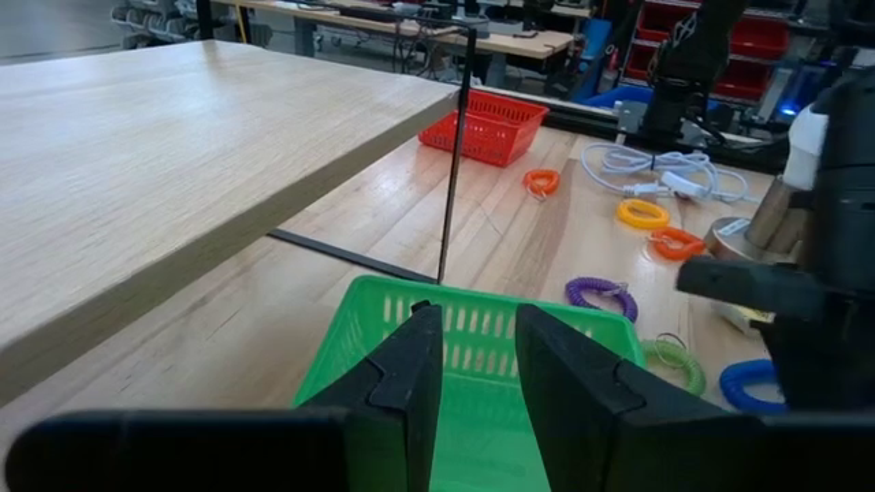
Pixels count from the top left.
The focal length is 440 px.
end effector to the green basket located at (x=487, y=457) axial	0.08m
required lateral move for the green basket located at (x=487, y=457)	right
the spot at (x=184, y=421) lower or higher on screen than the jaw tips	lower
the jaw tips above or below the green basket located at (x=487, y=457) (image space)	above
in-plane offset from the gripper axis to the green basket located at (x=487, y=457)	right by 0.01m, then down by 0.13m
